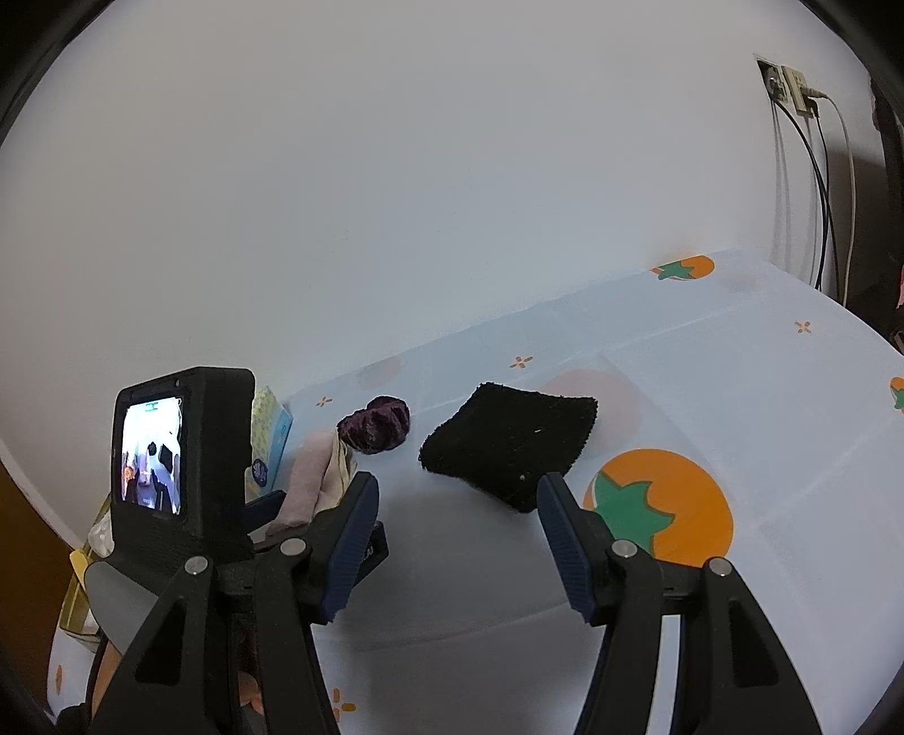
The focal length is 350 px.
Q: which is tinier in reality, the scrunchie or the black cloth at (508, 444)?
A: scrunchie
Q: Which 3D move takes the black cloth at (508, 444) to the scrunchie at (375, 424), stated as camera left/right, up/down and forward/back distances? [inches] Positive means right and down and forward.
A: [-3.6, -0.2, +2.2]
